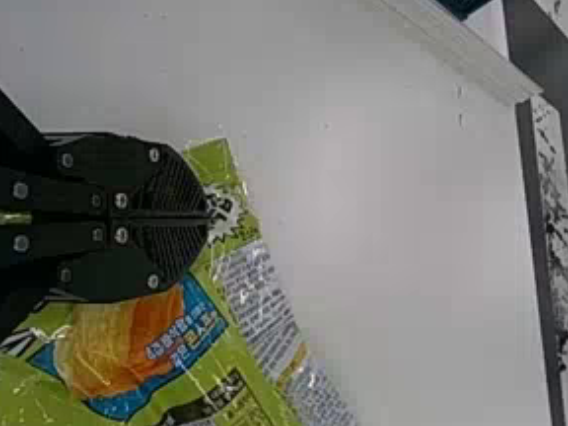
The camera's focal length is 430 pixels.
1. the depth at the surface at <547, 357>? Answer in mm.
Along the camera's viewing axis, the surface at <547, 357> is 1897 millimeters out.
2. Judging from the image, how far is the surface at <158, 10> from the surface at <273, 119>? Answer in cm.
Taking depth into account, the surface at <158, 10> and the surface at <273, 119> are 10.3 centimeters apart.
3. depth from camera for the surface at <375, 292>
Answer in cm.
The depth of the surface at <375, 292> is 34.5 centimeters.
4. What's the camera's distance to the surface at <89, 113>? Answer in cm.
In camera coordinates, the surface at <89, 113> has a depth of 25.9 centimeters.
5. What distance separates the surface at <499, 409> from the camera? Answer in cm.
The estimated depth of the surface at <499, 409> from the camera is 40.1 centimeters.
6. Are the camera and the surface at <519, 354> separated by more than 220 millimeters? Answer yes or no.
yes
